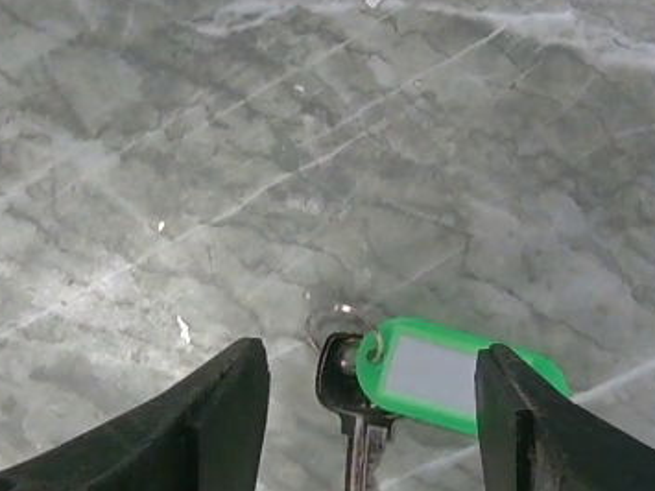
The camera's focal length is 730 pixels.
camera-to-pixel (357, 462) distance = 17 cm.
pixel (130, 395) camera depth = 18 cm.
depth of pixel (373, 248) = 16 cm.
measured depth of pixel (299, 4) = 16 cm.
